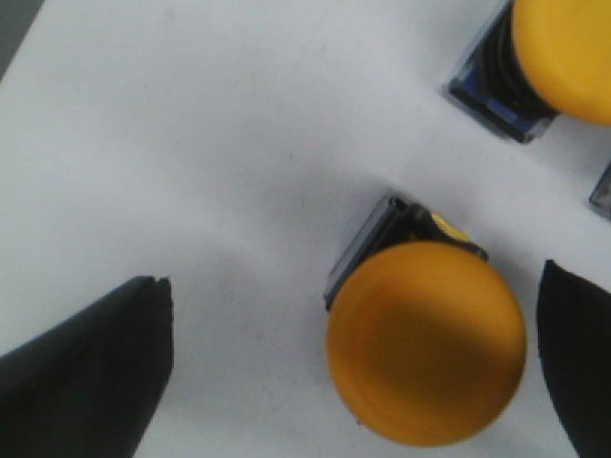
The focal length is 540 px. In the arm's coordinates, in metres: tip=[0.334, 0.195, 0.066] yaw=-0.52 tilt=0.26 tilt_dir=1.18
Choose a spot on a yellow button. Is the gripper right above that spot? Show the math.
Yellow button: pixel (427, 326)
Where the gripper would land: (353, 343)
Offset right in the image ≈ 0.014 m
Offset up in the image ≈ 0.009 m
Image right, in the arm's axes = (cos(yaw), sin(yaw)) = (cos(-0.52), sin(-0.52)) = (0.868, -0.497)
Image up, in the arm's axes = (-sin(yaw), cos(yaw)) = (0.497, 0.868)
Move = offset right · image right + offset up · image up = 0.014 · (0.868, -0.497) + 0.009 · (0.497, 0.868) = (0.017, 0.001) m
New position = tip + move = (0.334, 0.195) + (0.017, 0.001) = (0.351, 0.196) m
Distance to move = √(0.017² + 0.001²) = 0.017 m
Lined up (within 0.02 m)? 0.017 < 0.02, so yes
